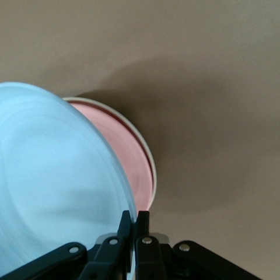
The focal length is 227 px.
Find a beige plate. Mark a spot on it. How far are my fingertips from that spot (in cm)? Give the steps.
Where the fingertips would meet: at (135, 223), depth ≈ 16.4 cm
Beige plate: at (145, 153), depth ≈ 26.3 cm
Ahead = object depth - fingertip depth = 26.3 - 16.4 = 9.9 cm
Right of the fingertips ≈ 0.4 cm
Down from the fingertips ≈ -4.5 cm
Distance = sqrt(ahead^2 + right^2 + down^2) = sqrt(9.9^2 + 0.4^2 + (-4.5)^2) = 10.9 cm
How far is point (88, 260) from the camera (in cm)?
11.1
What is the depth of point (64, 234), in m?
0.210
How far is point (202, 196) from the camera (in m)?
0.302
